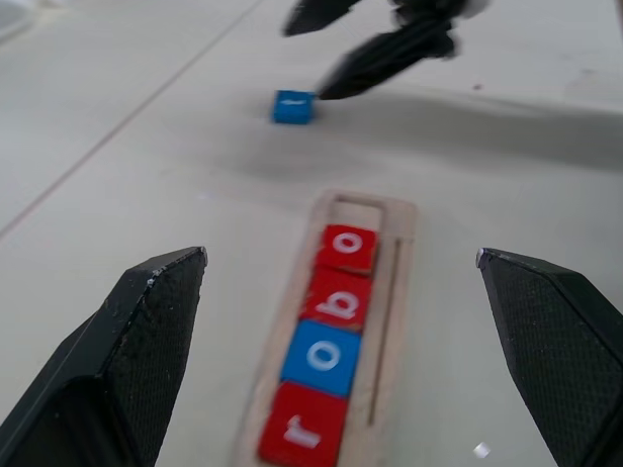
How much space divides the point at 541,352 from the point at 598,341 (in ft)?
0.050

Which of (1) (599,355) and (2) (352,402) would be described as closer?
(1) (599,355)

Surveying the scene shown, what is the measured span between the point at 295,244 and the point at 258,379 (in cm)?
8.1

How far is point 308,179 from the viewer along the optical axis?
0.874ft

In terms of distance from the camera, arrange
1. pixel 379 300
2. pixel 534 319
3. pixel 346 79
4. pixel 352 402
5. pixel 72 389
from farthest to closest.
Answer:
pixel 346 79, pixel 379 300, pixel 352 402, pixel 534 319, pixel 72 389

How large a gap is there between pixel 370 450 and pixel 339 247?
101 millimetres

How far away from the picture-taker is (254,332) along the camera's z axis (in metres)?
0.198

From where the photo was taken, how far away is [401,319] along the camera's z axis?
20.2 cm

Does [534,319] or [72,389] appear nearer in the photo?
[72,389]

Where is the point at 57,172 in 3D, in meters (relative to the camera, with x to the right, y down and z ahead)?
(-0.176, -0.042, 0.271)

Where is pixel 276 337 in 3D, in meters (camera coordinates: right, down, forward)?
(-0.017, 0.051, 0.196)

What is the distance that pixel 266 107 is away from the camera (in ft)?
1.045

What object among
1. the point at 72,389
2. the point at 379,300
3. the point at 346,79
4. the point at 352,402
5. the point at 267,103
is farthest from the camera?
the point at 267,103

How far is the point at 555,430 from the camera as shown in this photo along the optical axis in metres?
0.072

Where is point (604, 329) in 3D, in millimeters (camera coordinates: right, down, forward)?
(46, 15, 63)

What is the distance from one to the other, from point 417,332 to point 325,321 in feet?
0.154

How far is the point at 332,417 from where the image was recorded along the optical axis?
0.546 ft

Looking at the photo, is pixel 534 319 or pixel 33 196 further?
pixel 33 196

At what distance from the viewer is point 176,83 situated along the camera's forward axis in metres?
0.343

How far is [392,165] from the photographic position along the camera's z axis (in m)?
0.277

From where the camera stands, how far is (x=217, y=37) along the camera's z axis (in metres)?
0.395

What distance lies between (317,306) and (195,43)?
0.315 meters

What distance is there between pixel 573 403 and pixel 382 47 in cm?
21.7
